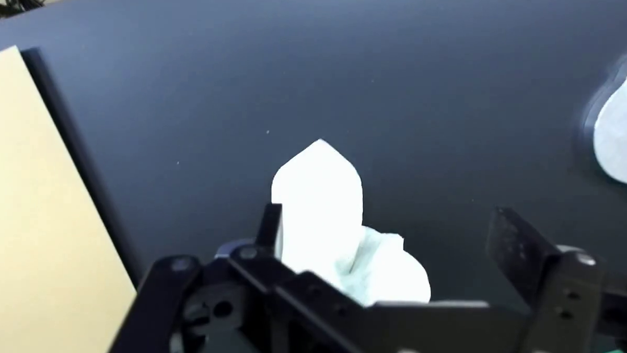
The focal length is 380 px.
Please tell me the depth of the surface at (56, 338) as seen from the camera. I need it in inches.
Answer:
Close to 21.2 in.
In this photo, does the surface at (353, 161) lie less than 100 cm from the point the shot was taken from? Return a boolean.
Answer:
True
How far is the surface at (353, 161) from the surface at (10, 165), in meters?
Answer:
Roughly 0.426 m.
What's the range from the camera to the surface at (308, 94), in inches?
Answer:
Around 18.8 in.
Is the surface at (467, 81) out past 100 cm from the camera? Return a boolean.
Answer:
False
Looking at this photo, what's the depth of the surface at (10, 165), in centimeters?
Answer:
I'd estimate 47.5 cm.
